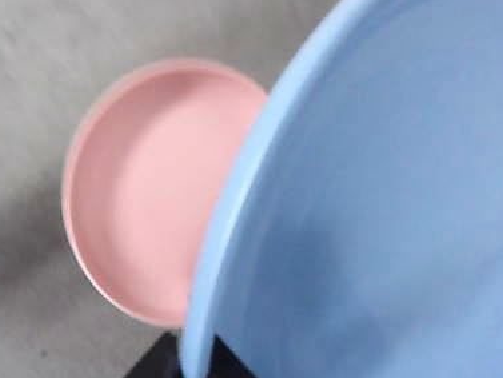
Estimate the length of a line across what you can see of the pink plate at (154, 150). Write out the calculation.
Real span: about 18.5 cm
Edges: (104, 294), (191, 59)
Span in pixels = sqrt((191 - 104)^2 + (294 - 59)^2) = 251 px
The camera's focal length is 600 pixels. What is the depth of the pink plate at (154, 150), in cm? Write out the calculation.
Depth = focal length * real span / span in pixels = 600 * 18.5 / 251 = 44.2 cm
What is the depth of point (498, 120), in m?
0.163
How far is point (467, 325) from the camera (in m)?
0.180
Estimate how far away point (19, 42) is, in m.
0.695
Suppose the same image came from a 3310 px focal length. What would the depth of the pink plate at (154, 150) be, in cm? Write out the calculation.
Depth = focal length * real span / span in pixels = 3310 * 18.5 / 251 = 244.0 cm
